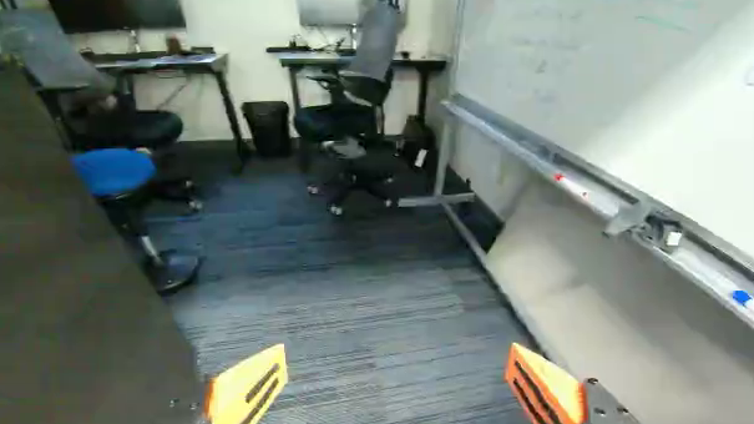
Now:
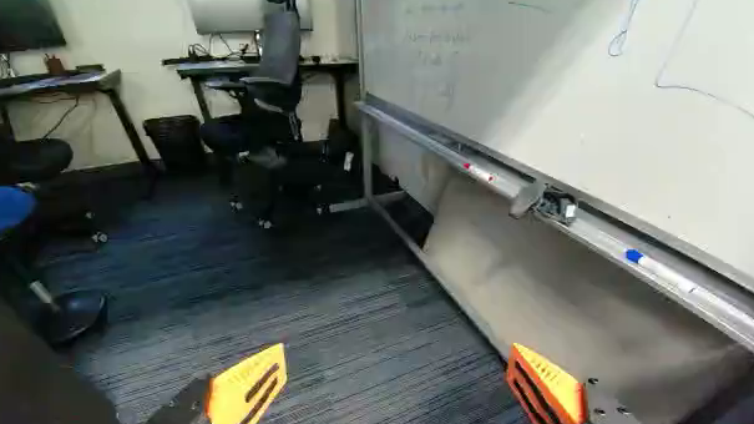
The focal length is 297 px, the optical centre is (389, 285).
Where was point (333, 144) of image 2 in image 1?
[409, 139]
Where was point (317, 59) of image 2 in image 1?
[406, 55]
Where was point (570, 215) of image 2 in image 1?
[673, 243]
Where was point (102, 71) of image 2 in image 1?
[213, 54]
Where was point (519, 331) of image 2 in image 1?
[583, 354]
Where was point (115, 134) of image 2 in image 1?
[217, 112]
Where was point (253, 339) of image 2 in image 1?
[315, 316]
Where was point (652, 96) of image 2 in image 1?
out of view
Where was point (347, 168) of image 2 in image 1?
[418, 165]
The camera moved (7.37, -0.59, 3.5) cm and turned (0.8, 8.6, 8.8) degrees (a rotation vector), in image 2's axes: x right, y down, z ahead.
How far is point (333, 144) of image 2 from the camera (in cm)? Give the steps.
In image 1: (409, 139)
Lens distortion: small
Without the rotation = (409, 139) rotated by (-0.8, -8.6, -8.8) degrees = (342, 145)
Disparity in x = 342 - 333 = 9 px, too small to triangulate
Depth: about 259.0 cm
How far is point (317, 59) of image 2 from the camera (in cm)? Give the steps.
In image 1: (406, 55)
Lens distortion: small
Without the rotation = (406, 55) rotated by (-0.8, -8.6, -8.8) degrees = (326, 62)
Disparity in x = 326 - 317 = 9 px, too small to triangulate
Depth: about 242.1 cm
